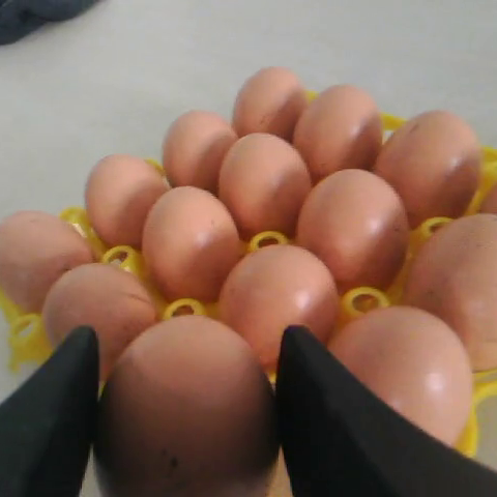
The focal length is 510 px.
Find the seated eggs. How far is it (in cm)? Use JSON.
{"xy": [265, 181], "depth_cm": 22.1}
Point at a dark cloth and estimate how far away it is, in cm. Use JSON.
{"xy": [8, 19], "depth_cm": 59.4}
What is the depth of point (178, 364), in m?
0.10
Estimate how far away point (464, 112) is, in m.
0.34
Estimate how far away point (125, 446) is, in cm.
10.0
